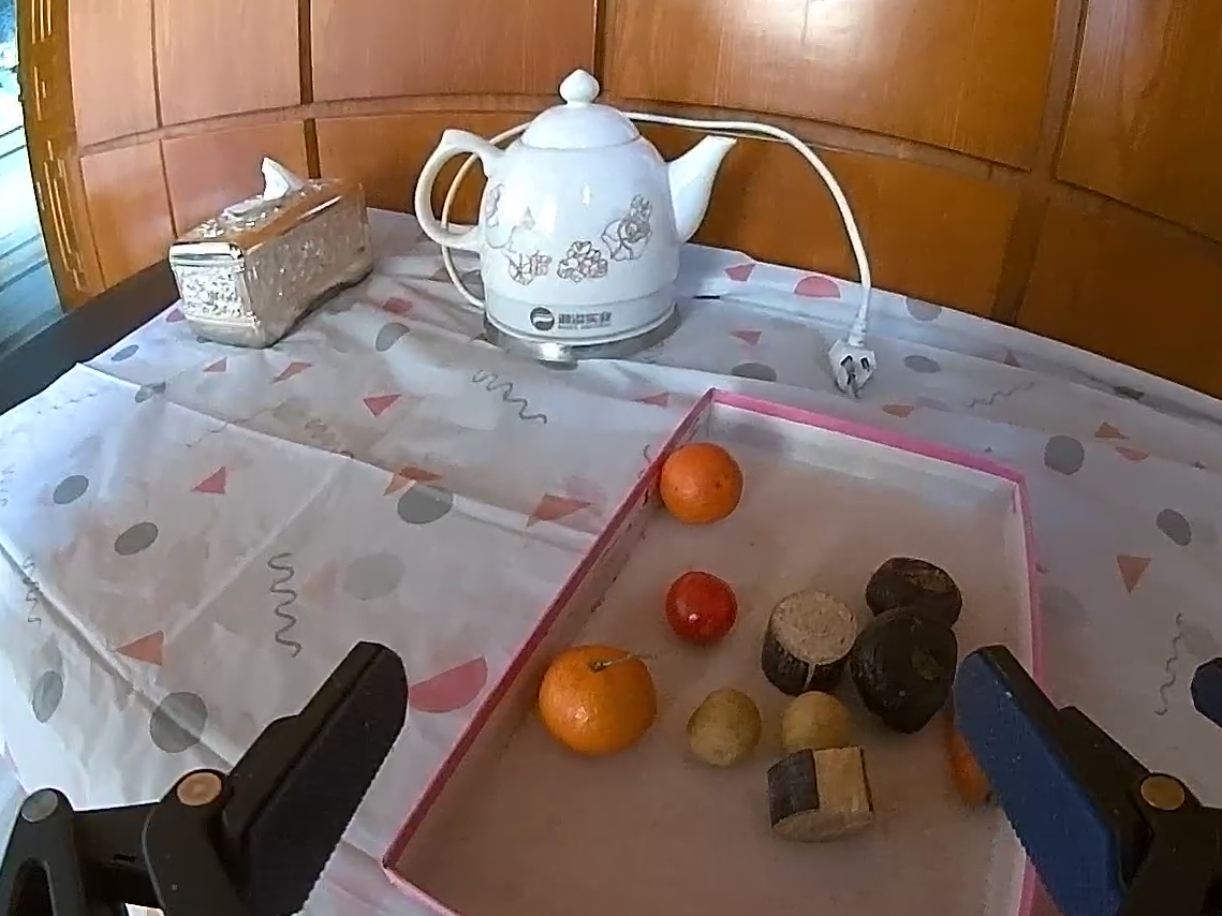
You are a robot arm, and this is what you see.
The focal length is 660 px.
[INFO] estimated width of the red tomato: 29 mm
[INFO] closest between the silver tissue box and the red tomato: The red tomato
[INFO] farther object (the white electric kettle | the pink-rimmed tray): The white electric kettle
